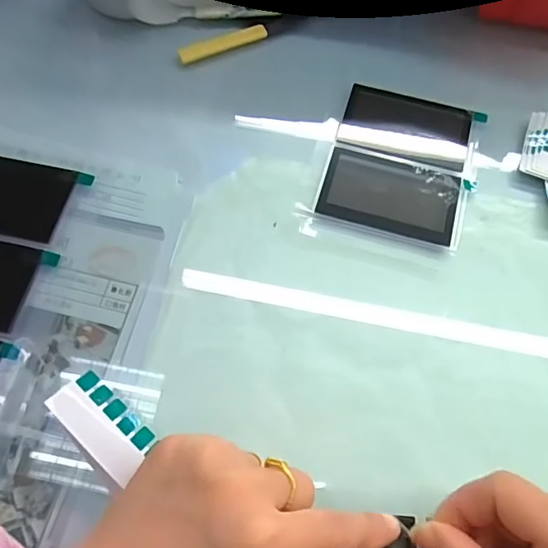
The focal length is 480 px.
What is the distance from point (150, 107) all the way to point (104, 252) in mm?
122

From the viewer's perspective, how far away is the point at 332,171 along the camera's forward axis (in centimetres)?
32.0

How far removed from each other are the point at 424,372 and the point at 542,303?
0.087m

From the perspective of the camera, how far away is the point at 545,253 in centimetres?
30.1

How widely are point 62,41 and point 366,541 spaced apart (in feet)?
1.383

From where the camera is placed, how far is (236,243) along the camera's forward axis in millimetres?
302

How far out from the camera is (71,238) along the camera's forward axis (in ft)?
0.985

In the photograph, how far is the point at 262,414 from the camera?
24.9 centimetres

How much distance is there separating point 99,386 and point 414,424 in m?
0.164

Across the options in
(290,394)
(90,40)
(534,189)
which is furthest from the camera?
(90,40)

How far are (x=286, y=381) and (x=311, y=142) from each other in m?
0.163

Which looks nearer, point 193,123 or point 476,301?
point 476,301

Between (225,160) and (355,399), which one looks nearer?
(355,399)

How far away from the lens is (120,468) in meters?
0.225

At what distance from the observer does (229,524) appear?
178 millimetres

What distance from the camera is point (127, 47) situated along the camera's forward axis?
38.0 cm

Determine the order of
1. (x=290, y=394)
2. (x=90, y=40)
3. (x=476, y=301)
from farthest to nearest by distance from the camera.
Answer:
(x=90, y=40) > (x=476, y=301) > (x=290, y=394)

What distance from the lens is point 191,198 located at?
12.43 inches

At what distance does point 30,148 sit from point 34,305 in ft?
0.395

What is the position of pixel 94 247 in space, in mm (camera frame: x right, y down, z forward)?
(-112, -17, 301)

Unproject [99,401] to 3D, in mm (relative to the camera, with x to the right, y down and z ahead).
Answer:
(-86, 63, 238)

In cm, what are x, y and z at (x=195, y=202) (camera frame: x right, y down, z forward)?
(-5.1, -4.6, 31.4)
